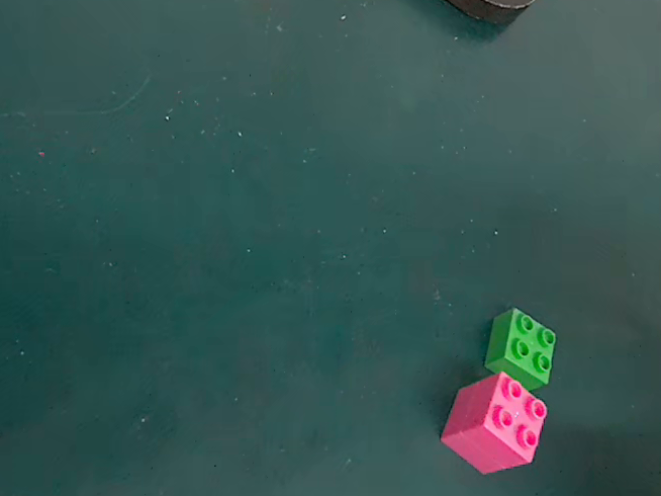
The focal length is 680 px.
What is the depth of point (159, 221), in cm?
32.3
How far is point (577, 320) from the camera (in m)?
0.430
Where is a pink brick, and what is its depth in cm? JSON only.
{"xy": [492, 429], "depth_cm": 32.6}
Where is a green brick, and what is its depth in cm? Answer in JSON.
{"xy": [520, 337], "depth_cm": 38.0}
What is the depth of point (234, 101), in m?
0.369
